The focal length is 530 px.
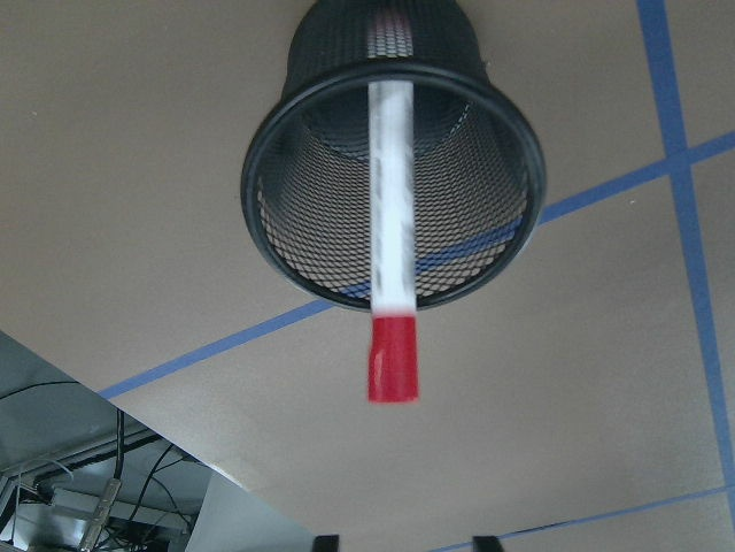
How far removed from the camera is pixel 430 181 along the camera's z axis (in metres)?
0.230

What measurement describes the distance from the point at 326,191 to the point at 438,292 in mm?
67

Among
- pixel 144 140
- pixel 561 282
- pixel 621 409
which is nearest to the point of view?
pixel 144 140

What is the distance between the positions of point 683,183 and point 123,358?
360 mm

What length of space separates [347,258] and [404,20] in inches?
3.25

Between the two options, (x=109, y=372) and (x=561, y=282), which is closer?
(x=561, y=282)

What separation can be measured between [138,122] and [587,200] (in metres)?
0.226

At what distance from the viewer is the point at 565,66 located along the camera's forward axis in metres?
0.231

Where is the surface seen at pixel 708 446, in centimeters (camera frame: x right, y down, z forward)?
(28.8, 14.3, 45.0)

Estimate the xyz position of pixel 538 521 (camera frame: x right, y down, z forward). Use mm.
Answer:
(178, 254, 556)

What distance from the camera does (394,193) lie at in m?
0.151

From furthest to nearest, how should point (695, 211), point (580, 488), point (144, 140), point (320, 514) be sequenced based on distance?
point (320, 514) → point (580, 488) → point (695, 211) → point (144, 140)

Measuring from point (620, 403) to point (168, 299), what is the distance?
335 mm

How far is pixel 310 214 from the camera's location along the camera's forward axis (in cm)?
20.4

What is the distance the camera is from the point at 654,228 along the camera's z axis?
0.291 m

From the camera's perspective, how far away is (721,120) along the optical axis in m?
0.247

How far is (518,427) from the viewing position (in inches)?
16.92

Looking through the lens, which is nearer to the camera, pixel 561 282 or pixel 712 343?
pixel 561 282

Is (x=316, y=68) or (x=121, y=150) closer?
(x=316, y=68)

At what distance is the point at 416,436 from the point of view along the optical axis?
1.442ft

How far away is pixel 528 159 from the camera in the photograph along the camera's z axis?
0.483 ft

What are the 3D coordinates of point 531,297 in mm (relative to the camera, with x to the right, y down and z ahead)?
(101, 12, 328)

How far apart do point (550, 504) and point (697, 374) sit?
21.8 cm
